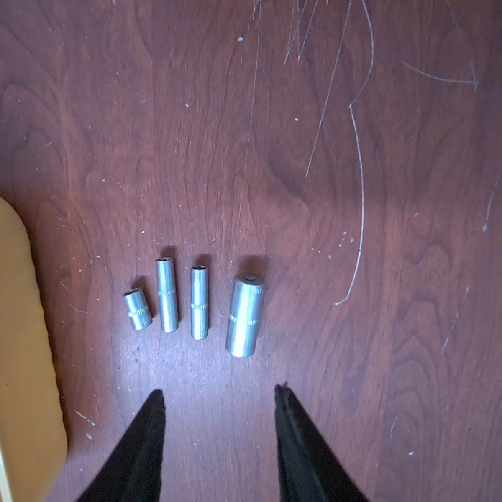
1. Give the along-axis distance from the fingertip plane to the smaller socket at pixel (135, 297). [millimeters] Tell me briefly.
Looks like 90 mm.
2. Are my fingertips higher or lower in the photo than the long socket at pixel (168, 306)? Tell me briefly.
In the photo, the fingertips appear lower than the long socket at pixel (168, 306).
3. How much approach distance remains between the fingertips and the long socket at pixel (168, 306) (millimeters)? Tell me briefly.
The long socket at pixel (168, 306): 88 mm.
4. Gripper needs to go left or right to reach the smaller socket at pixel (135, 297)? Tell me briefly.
I'm going with left.
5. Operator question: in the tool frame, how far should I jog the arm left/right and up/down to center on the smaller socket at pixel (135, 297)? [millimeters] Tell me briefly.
Move 61 mm left and 23 mm down.
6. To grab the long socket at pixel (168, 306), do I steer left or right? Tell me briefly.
Left!
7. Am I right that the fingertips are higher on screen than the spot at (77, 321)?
No.
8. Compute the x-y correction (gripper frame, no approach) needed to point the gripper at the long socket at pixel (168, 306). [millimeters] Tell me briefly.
Go 39 mm left and 28 mm down.
